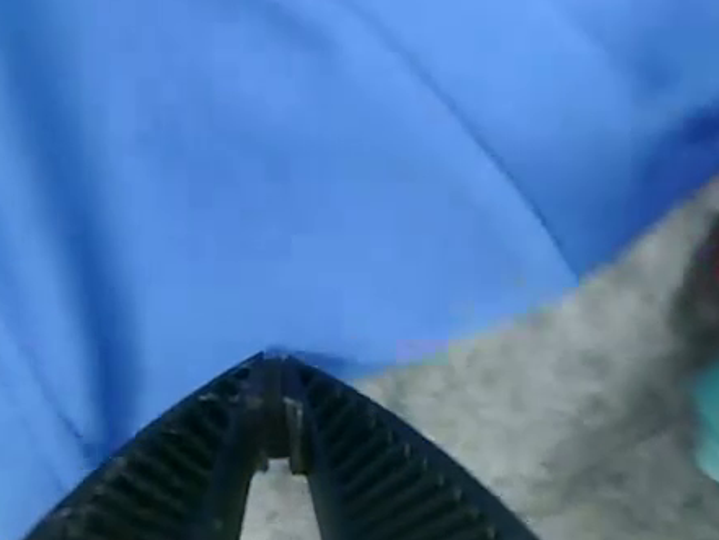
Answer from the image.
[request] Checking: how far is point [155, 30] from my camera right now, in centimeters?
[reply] 10.7
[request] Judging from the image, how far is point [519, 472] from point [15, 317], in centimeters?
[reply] 9.9
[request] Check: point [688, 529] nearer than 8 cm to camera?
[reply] No
